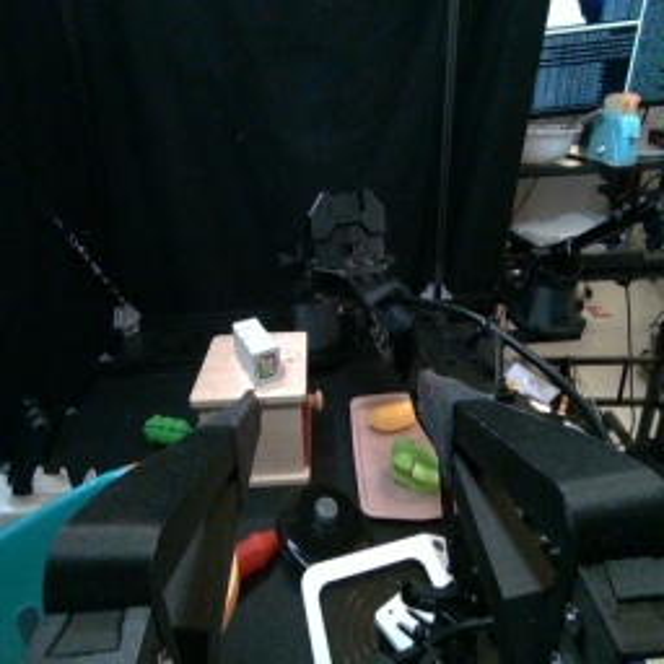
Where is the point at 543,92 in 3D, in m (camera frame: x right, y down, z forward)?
(0.548, -0.474, 1.049)

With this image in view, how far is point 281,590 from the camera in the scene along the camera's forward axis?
1.389 ft

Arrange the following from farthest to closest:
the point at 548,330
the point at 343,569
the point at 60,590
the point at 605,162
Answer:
the point at 605,162, the point at 548,330, the point at 343,569, the point at 60,590

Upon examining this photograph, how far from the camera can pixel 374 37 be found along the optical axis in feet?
2.686

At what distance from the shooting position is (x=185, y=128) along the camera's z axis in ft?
2.743

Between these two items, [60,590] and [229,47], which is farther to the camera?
[229,47]

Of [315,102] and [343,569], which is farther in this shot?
[315,102]

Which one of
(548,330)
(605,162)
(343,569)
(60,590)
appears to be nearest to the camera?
(60,590)

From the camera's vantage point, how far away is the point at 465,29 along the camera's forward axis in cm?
82.4

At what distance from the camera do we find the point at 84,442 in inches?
24.33

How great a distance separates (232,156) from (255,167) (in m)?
0.052

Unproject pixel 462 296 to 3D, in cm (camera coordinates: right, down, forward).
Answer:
(30.9, -6.7, 96.5)

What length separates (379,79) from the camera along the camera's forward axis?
0.840m

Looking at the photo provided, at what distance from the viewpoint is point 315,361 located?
29.27 inches

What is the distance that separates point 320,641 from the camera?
0.360 m

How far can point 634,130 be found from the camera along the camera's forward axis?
94.0cm

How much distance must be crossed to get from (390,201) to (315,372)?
0.359 m

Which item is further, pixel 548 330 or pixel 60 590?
pixel 548 330

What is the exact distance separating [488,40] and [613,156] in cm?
39.5

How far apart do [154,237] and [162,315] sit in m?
0.137

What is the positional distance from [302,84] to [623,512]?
0.871 m

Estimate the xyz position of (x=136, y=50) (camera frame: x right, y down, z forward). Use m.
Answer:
(-0.388, -0.421, 0.794)

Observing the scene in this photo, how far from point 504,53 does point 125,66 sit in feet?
2.521
